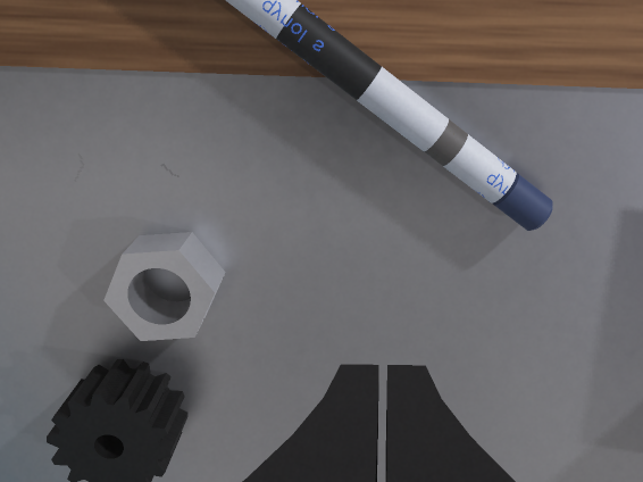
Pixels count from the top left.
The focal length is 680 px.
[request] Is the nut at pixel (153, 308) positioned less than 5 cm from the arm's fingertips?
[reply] Nope.
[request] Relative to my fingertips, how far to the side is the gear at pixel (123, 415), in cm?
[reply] left 7.2
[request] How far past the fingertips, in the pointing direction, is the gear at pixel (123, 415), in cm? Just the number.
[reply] 8.1
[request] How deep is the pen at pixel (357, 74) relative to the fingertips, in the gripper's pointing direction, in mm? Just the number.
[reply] 88
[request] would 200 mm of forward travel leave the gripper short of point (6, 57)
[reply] Nope.
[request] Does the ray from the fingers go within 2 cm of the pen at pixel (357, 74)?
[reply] Nope.
